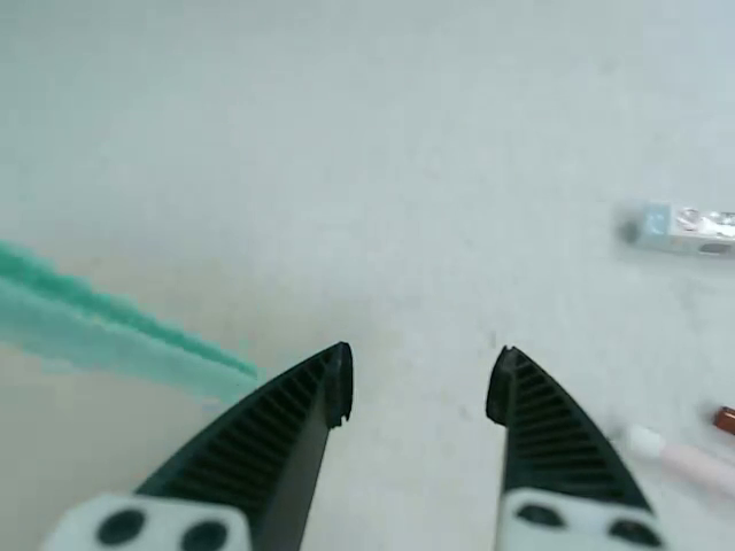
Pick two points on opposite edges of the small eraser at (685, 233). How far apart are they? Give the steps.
Actual size ≈ 1.9 cm
Edge pixels: (683, 252), (689, 206)
Apparent size = sqrt((689 - 683)^2 + (252 - 206)^2) = 46 px
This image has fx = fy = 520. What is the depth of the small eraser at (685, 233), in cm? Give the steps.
Depth = focal length * actual size / apparent size = 520 * 1.9 / 46 = 21.5 cm
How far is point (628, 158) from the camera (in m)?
0.24
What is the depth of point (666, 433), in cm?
20.3
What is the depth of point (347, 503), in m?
0.22
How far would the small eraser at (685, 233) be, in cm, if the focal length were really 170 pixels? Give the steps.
Depth = focal length * actual size / apparent size = 170 * 1.9 / 46 = 7.0 cm
